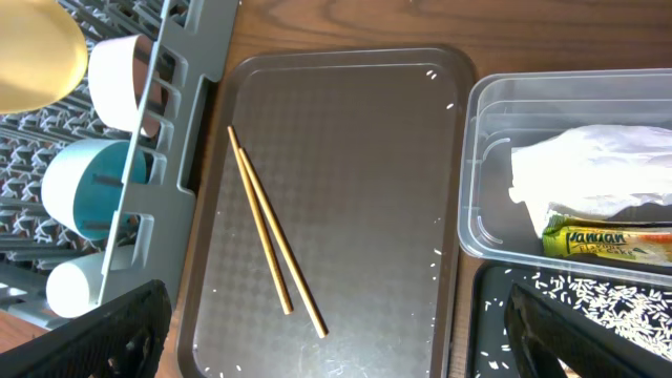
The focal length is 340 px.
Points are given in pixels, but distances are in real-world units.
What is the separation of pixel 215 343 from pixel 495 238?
0.324 meters

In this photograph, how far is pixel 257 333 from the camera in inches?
14.86

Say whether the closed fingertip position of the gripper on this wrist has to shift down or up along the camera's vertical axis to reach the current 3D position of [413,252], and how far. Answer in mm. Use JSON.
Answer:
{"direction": "down", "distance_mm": 30}

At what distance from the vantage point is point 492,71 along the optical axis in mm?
342

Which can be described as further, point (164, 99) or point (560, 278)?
point (164, 99)

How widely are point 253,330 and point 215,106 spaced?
281mm

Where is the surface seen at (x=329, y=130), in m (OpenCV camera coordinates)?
(-0.004, -0.065, 0.390)

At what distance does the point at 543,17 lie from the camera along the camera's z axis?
33.5 cm

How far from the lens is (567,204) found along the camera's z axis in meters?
0.279

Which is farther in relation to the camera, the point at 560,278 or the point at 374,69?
the point at 374,69

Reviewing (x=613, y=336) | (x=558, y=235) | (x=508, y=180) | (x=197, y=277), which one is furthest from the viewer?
(x=197, y=277)

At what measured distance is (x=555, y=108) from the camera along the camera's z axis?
301mm

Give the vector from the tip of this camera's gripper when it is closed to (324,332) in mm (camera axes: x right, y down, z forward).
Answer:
(-8, 115, 257)

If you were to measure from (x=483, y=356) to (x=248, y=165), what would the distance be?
0.317 m

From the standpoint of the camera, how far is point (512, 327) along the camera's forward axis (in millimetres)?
92

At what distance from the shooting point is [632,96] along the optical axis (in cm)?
27.2

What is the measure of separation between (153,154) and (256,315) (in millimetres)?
216

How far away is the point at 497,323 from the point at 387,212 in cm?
14.1

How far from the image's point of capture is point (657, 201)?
0.867ft

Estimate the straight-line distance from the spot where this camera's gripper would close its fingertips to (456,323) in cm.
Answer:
26.2

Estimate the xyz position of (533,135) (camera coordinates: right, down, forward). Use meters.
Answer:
(0.186, -0.048, 0.313)

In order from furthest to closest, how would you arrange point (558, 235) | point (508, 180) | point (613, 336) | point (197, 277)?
point (197, 277), point (508, 180), point (558, 235), point (613, 336)

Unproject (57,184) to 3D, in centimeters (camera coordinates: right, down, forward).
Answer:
(-27.4, -0.3, 33.5)

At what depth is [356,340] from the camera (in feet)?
1.118

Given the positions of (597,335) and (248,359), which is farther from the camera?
(248,359)

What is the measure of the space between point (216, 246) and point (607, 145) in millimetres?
404

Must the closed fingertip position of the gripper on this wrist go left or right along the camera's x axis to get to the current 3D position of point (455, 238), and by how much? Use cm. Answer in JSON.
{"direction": "right", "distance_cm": 11.7}
